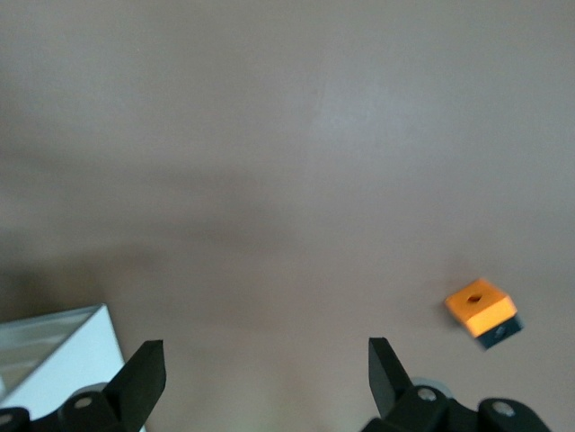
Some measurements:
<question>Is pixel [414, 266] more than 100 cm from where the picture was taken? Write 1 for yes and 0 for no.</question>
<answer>0</answer>
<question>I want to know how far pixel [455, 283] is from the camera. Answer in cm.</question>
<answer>About 60 cm</answer>
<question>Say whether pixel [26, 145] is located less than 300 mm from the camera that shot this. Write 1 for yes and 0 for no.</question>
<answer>0</answer>
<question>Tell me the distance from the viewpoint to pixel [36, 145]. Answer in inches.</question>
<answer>About 21 in</answer>
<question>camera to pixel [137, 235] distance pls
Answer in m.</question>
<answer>About 0.57 m</answer>
